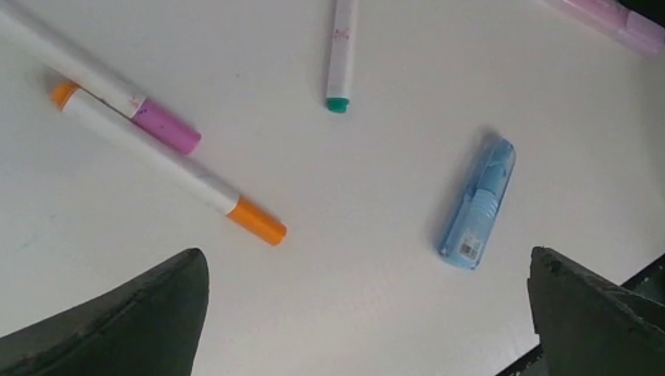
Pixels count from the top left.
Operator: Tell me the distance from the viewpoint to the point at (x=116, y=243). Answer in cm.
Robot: The camera is 26.0 cm from the point at (x=116, y=243).
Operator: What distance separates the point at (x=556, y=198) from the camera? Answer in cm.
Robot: I'd estimate 36.5 cm.
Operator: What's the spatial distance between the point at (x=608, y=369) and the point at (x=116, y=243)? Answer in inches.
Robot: About 8.8 in apart.
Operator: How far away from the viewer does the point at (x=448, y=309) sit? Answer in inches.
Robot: The point at (x=448, y=309) sits about 13.1 in away.
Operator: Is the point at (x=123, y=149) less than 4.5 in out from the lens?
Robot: No.
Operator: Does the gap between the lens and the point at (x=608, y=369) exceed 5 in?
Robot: No.
